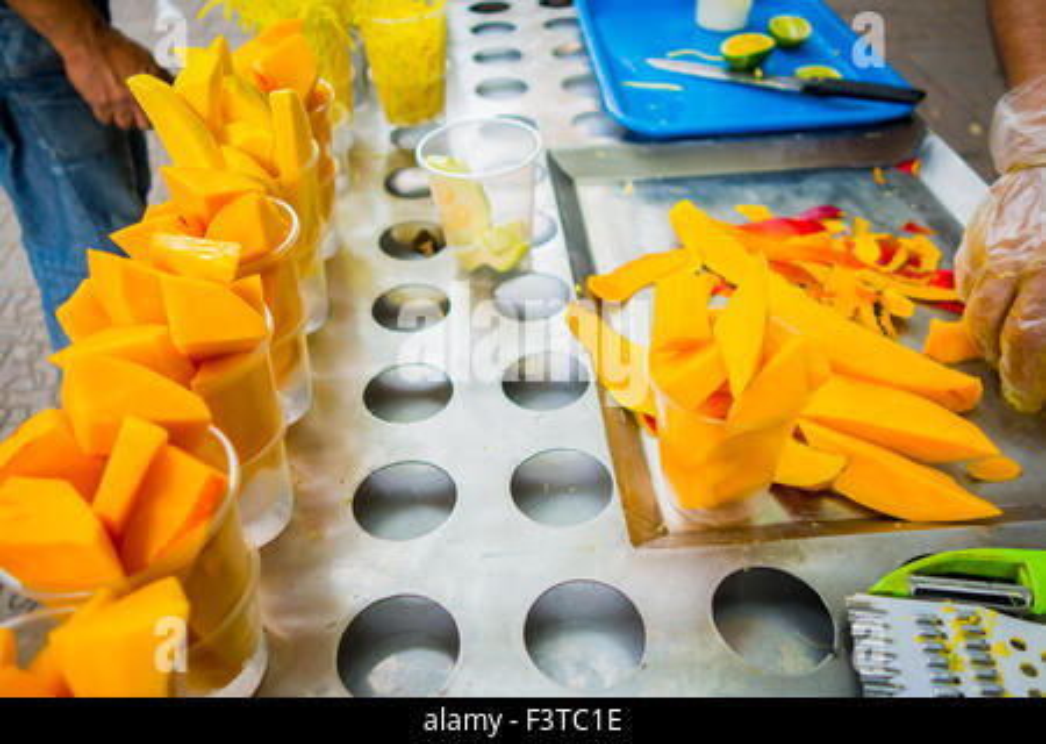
[request] Need the bigger of the knife and the knife handle.
a: the knife
b: the knife handle
[reply] a
[request] Width of the circular hole in table near x=398, y=649 please.
a: 11.5 cm
b: 35.2 cm
c: 6.6 cm
d: 20.1 cm
[reply] c
[request] Which is nearer to us in this shot, the clear plastic cup near x=484, y=187 or the mango slice near x=896, y=482?
a: the clear plastic cup
b: the mango slice
[reply] b
[request] Is the knife farther from the camera than the circular hole in table near x=398, y=649, or is it the other way around?
a: the knife
b: the circular hole in table
[reply] a
